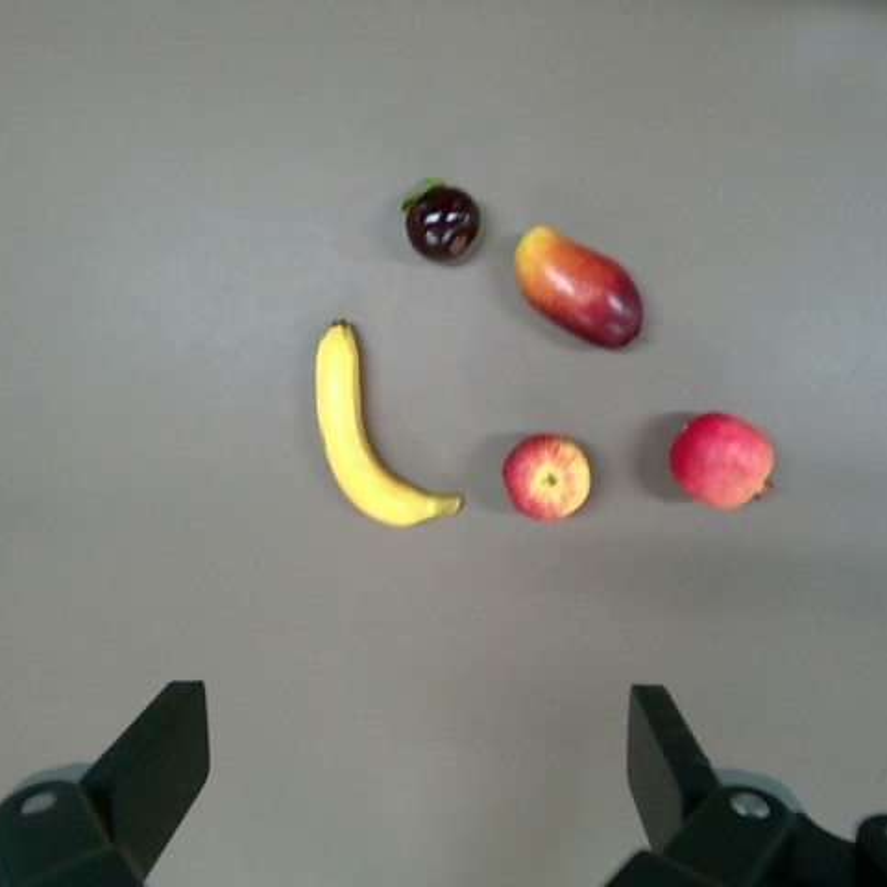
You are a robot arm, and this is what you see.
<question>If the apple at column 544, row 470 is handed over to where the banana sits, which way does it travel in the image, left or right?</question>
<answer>Left.</answer>
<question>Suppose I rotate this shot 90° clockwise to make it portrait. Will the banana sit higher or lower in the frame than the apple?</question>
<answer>Higher.</answer>
